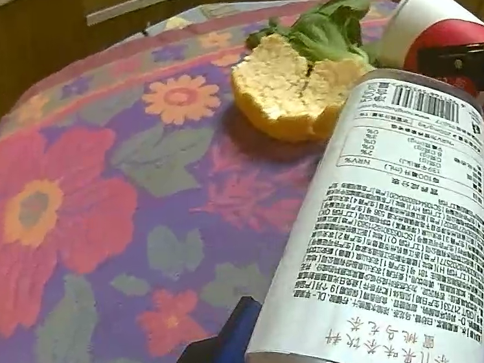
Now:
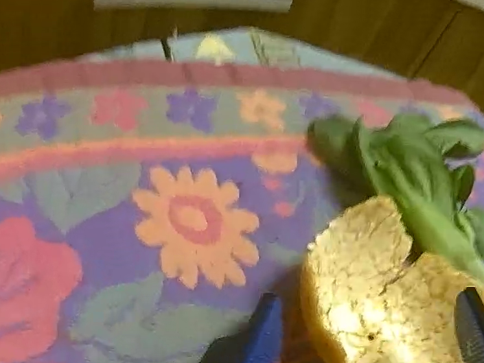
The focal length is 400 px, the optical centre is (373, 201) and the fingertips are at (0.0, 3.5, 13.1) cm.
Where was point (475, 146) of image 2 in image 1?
[356, 6]
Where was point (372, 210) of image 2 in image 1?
[269, 45]
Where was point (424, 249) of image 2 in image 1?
[316, 60]
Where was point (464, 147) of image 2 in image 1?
[347, 8]
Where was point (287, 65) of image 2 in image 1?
[228, 14]
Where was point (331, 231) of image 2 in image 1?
[246, 62]
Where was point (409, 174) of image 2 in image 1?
[311, 35]
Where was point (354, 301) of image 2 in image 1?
[281, 103]
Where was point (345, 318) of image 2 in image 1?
[277, 113]
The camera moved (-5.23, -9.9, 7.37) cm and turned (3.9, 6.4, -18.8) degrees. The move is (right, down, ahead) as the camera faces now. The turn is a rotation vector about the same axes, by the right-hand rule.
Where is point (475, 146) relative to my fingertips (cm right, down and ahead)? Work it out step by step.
Same point in image 1: (356, 6)
Lens distortion: too large to triangulate
Depth ≈ 20.9 cm
Right of the camera ≈ 5.5 cm
Down from the camera ≈ -3.0 cm
Offset = (right, down, depth) - fingertips = (5.5, -3.0, 20.9) - (0.0, 3.5, 13.1) = (5.5, -6.5, 7.8) cm
Would closing now pinch that exact spot? no
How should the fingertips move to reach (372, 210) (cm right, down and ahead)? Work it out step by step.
Same point in image 1: (269, 45)
Lens distortion: too large to triangulate
Depth ≈ 14.1 cm
Right of the camera = (x - centre x) * depth / focal length = (372 - 373) * 14.1 / 400 = 0.0 cm
Down from the camera = (y - centre y) * depth / focal length = (210 - 201) * 14.1 / 400 = 0.3 cm
Offset = (right, down, depth) - fingertips = (0.0, 0.3, 14.1) - (0.0, 3.5, 13.1) = (0.0, -3.2, 1.0) cm
Would closing now pinch that exact spot? no
